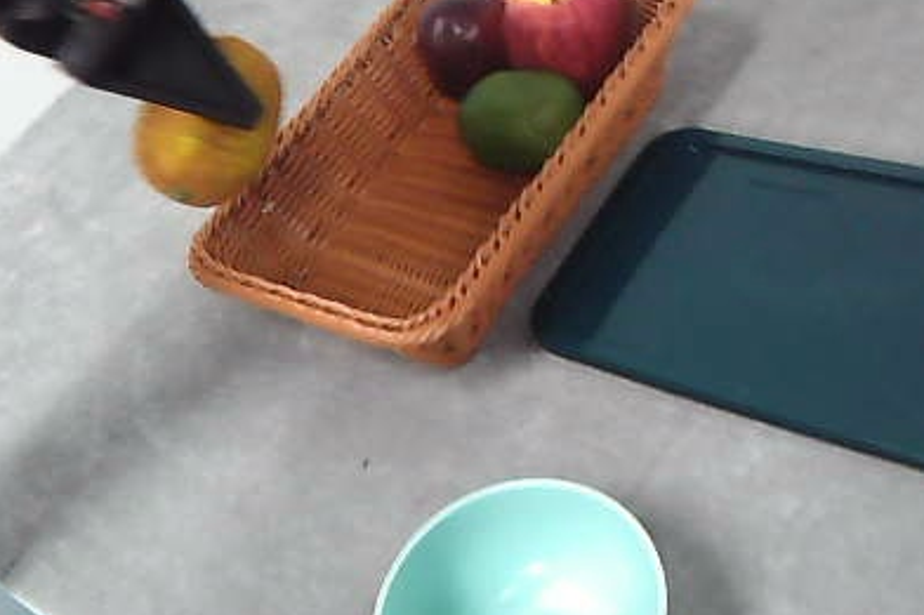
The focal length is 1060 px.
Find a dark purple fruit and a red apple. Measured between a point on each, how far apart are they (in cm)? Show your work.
Dark purple fruit: pixel (458, 38), depth ≈ 62.0 cm
Red apple: pixel (564, 15), depth ≈ 58.2 cm
Offset in the image plane ≈ 5.9 cm
Depth offset = 62.0 − 58.2 = 3.8 cm
Straight-line distance = √(offset in the image plane² + depth offset²) = √(5.9² + 3.8²) = 7.0 cm
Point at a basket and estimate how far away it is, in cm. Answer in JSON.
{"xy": [375, 234], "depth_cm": 63.1}
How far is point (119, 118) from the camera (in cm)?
81.2
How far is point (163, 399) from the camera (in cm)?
62.5
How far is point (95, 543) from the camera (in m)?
0.58
